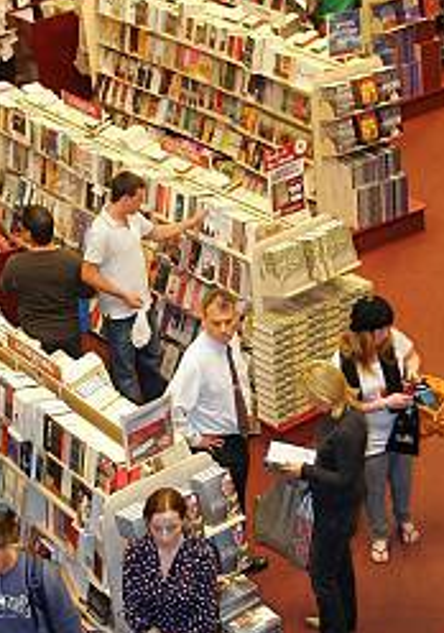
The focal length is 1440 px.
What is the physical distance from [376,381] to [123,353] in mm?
2407

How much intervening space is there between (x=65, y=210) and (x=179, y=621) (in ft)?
17.4

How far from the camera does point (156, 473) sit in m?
6.30

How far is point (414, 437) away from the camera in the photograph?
23.4 feet

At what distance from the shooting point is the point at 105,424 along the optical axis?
6.56 m

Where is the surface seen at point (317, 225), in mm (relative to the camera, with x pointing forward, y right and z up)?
(8634, 554, 519)

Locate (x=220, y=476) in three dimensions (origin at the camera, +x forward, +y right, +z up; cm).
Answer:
(634, 0, -70)

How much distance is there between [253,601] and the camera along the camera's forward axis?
668 centimetres

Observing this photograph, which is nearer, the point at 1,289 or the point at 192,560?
the point at 192,560

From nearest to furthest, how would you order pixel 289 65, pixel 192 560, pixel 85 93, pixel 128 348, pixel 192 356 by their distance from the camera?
pixel 192 560 → pixel 192 356 → pixel 128 348 → pixel 289 65 → pixel 85 93

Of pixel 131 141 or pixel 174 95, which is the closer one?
pixel 131 141

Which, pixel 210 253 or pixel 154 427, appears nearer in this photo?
pixel 154 427

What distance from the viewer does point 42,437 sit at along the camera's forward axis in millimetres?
6760

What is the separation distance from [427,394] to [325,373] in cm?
103

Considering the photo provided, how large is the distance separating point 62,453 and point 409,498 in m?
2.09

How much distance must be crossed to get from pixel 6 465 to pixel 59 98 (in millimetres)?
5593

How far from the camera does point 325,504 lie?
6.43 metres

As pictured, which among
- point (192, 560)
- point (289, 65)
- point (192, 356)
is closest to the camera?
point (192, 560)

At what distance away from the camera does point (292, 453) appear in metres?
6.41

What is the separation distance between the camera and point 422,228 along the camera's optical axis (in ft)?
36.7

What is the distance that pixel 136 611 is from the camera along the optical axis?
563 cm

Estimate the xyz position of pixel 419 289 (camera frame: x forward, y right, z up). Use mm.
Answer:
(10284, 1371, 175)

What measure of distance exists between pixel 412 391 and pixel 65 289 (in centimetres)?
227
